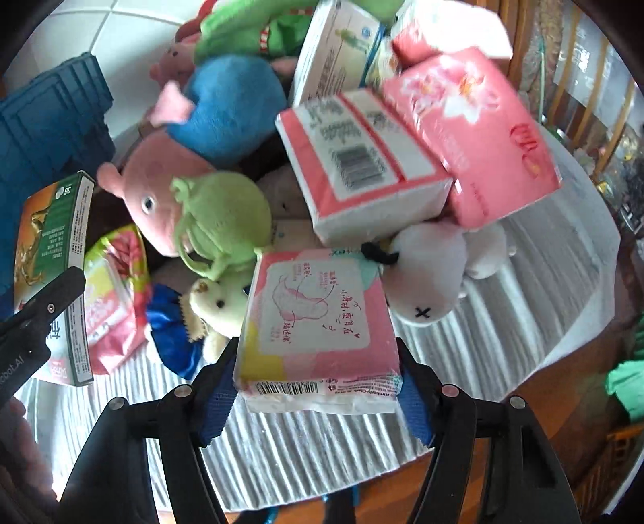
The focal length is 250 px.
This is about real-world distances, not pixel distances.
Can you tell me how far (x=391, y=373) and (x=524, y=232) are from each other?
24.8 cm

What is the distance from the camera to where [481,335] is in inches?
6.37

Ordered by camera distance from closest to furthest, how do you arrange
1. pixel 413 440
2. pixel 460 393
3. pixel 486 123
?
pixel 460 393
pixel 486 123
pixel 413 440

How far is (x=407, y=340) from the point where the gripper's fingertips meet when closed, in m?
0.075

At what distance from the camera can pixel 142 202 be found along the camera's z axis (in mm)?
156

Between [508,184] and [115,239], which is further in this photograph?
[115,239]

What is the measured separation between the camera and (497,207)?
0.391ft

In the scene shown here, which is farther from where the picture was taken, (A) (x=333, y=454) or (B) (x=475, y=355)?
(B) (x=475, y=355)

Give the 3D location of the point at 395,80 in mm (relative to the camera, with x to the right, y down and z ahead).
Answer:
(57, -143, 134)

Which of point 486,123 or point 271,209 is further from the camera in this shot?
point 271,209

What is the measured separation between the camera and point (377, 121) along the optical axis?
0.465 feet

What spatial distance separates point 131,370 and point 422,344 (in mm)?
254

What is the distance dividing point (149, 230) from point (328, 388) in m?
0.180

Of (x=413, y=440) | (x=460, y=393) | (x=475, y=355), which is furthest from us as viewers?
(x=475, y=355)

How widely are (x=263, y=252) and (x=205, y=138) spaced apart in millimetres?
108

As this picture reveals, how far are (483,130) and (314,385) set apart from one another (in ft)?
0.537

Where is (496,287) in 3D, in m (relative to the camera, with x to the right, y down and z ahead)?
(0.157, 0.012, 0.178)

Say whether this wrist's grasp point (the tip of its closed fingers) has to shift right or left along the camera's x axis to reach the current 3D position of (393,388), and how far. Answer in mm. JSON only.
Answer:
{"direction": "right", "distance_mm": 28}

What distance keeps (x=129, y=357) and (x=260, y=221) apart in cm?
18.4

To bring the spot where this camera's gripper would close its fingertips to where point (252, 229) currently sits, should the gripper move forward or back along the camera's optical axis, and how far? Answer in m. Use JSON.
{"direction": "forward", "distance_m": 0.022}

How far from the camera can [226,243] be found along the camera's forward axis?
0.471 ft

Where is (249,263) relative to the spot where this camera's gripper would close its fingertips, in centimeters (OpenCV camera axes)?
(-4.7, -4.4, 3.2)

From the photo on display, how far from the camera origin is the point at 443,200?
0.138 m

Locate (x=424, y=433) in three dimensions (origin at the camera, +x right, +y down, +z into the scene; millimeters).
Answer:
(34, 50, 61)

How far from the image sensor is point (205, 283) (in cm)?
15.2

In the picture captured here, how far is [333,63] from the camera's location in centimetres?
15.7

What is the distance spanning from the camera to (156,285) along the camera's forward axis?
0.169 m
